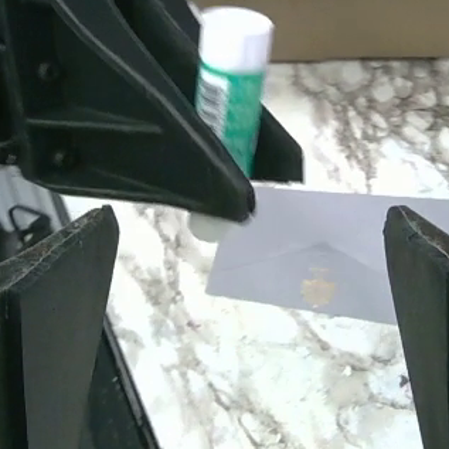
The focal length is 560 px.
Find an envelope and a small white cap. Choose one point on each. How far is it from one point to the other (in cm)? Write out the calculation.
Envelope: pixel (309, 252), depth ≈ 50.9 cm
Small white cap: pixel (235, 36), depth ≈ 14.9 cm
Difference across the image ≈ 13.4 cm
Depth difference = 50.9 - 14.9 = 36.0 cm
Distance = √(difference across the image² + depth difference²) = √(13.4² + 36.0²) = 38.4 cm
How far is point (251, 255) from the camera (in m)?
0.531
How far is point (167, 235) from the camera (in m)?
0.580
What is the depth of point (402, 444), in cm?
41.3
